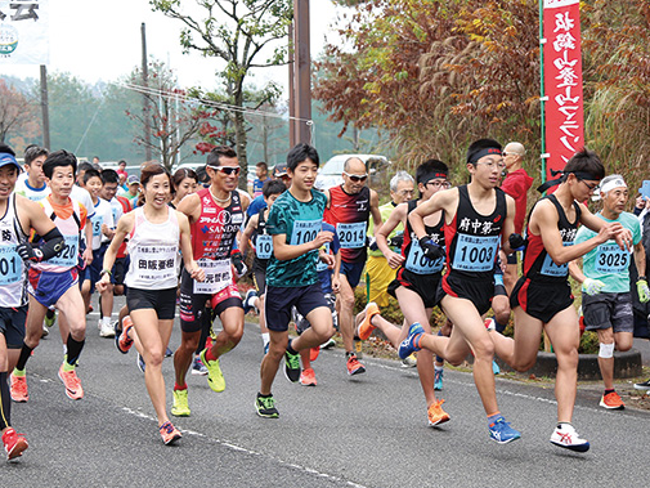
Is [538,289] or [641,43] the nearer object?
[538,289]

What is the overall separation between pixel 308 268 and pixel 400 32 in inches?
668

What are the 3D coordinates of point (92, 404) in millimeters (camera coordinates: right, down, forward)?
(-1979, 1367, 8454)

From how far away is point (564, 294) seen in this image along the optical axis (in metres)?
6.95

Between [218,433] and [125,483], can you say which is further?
[218,433]

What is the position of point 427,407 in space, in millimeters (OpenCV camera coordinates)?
(809, 1284, 7754)

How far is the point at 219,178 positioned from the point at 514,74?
12436 millimetres

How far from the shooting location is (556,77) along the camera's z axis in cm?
1128

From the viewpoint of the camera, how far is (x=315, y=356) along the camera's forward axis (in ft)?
34.1

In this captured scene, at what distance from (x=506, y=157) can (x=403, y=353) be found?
362 cm

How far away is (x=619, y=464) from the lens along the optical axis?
6434 millimetres

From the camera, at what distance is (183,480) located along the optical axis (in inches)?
237

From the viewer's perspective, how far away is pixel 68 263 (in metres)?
8.87

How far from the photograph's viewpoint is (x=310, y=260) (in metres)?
7.87

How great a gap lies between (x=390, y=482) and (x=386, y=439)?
1165mm

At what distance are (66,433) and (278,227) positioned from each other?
220 centimetres

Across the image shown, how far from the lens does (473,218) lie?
6905mm

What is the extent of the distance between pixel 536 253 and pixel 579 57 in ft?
16.2

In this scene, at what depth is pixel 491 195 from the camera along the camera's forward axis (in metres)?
7.05

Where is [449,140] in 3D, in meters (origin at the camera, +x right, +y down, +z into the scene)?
(2.79, -2.30, 22.07)

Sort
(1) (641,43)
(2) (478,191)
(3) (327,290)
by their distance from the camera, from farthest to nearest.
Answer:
1. (1) (641,43)
2. (3) (327,290)
3. (2) (478,191)

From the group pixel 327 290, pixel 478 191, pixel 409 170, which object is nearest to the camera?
pixel 478 191
